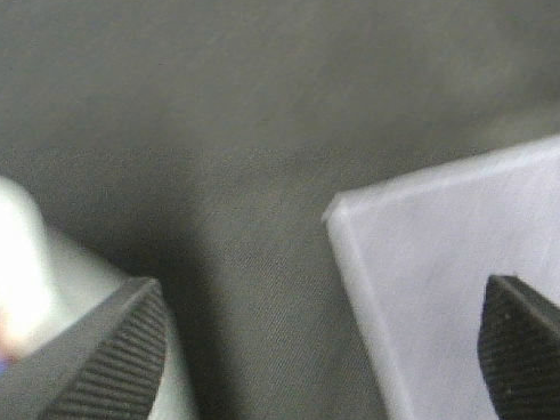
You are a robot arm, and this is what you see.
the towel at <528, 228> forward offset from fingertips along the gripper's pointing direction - 26.6 centimeters
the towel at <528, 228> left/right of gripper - right
